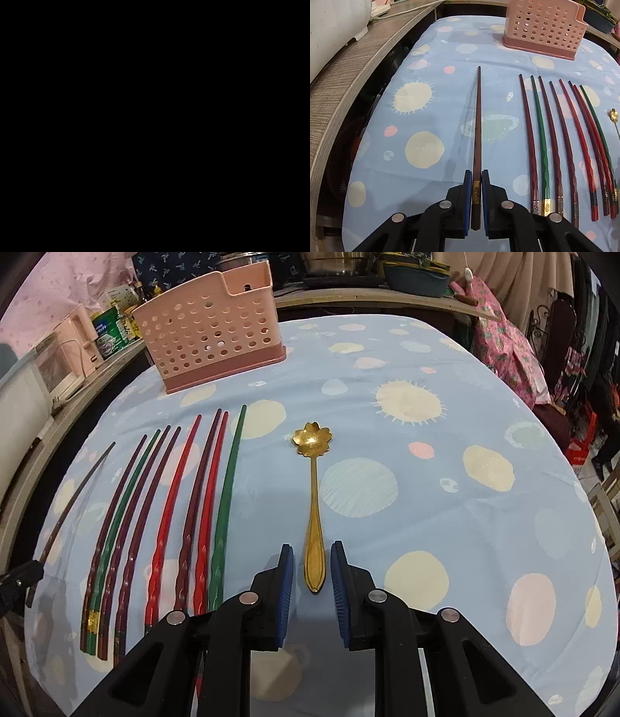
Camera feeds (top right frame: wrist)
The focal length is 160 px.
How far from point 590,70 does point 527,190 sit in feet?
1.129

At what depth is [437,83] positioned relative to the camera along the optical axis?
0.239 m

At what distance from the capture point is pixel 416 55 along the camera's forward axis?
0.956 feet

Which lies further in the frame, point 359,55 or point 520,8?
point 520,8

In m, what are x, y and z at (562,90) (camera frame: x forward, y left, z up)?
(0.227, -0.166, 0.063)

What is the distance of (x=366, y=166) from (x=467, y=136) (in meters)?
0.136

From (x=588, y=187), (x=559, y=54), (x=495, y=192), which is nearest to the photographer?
(x=495, y=192)

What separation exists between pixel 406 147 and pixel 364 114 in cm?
37.7

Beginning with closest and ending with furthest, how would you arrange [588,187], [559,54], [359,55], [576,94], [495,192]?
[495,192]
[588,187]
[359,55]
[576,94]
[559,54]

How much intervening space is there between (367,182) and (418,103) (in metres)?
0.129

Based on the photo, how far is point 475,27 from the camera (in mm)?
368

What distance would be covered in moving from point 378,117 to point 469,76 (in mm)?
156

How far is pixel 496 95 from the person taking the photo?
8.70 inches

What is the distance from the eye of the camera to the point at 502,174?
0.522ft

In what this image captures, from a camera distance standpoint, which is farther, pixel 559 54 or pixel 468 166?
pixel 559 54

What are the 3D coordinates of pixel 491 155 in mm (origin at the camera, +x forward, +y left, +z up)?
(172, -30, -33)

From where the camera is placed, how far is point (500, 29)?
1.185 ft

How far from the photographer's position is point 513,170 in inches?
6.34

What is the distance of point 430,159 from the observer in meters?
0.171

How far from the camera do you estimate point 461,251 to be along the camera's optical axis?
0.115 m

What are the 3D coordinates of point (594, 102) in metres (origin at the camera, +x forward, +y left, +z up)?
(0.215, -0.242, 0.049)

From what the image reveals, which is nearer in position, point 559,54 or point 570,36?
point 570,36

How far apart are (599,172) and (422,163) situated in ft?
0.767
